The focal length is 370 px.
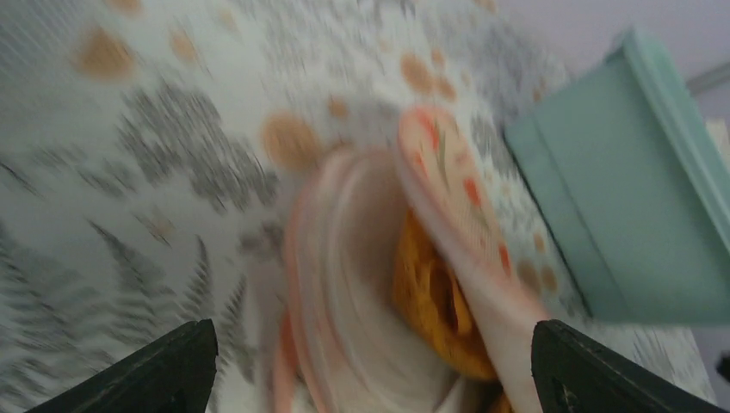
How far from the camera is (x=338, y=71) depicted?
0.922 ft

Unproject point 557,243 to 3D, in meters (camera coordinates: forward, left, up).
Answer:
(0.410, -0.211, -0.043)

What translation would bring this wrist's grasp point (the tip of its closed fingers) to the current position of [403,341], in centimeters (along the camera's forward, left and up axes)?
(10.0, -1.8, -3.7)

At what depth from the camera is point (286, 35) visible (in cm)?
25.9

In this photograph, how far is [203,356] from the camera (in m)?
0.089

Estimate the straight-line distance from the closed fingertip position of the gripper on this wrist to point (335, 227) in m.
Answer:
0.090

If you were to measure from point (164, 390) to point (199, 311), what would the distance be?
0.100 meters

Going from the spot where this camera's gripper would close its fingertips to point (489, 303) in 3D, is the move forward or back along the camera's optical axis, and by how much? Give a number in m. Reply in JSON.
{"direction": "forward", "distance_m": 0.070}

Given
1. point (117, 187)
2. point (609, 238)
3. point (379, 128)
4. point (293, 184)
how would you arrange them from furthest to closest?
point (609, 238), point (379, 128), point (293, 184), point (117, 187)

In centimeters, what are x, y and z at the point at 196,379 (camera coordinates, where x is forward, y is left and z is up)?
(8.6, 3.9, -4.0)

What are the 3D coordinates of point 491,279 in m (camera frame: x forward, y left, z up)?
(0.165, -0.056, -0.033)

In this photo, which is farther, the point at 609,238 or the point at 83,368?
the point at 609,238

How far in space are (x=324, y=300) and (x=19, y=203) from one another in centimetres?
12.5

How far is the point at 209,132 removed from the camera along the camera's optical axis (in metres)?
0.199

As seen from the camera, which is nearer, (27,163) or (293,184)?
(27,163)

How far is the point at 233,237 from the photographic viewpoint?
0.617 ft

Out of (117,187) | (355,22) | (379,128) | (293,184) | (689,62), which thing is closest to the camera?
(117,187)

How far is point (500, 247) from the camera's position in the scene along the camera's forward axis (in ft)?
0.818

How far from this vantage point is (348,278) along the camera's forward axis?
183 millimetres

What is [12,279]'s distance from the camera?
13.2cm

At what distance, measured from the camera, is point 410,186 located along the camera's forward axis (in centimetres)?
17.3

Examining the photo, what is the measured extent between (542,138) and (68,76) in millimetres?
381

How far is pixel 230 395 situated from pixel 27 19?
188mm

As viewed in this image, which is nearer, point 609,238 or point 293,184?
point 293,184

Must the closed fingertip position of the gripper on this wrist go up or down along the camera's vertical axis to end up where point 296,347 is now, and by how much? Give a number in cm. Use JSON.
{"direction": "down", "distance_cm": 3.1}

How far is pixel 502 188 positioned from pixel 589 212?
8.7cm
